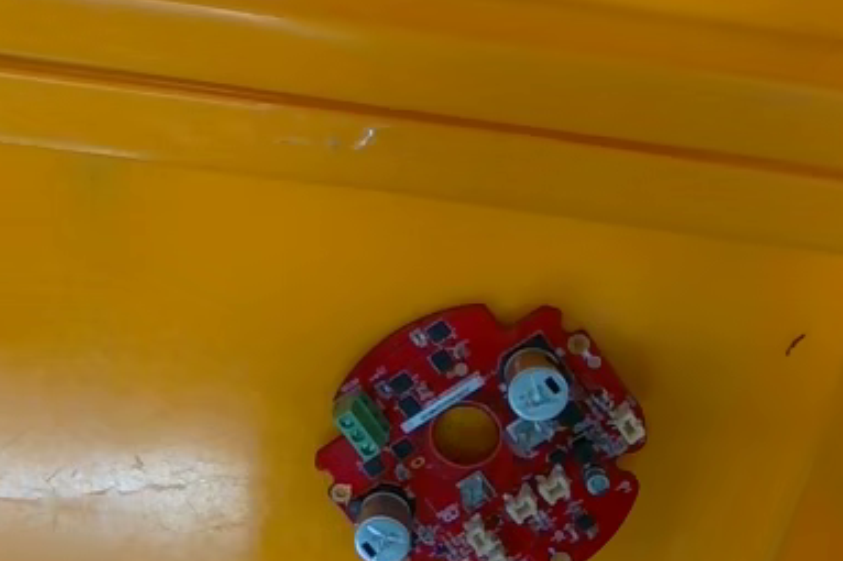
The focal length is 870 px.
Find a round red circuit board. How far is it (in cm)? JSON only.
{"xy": [436, 419], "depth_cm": 25.7}
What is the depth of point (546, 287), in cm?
24.5
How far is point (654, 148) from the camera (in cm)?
16.6
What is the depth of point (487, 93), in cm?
16.3
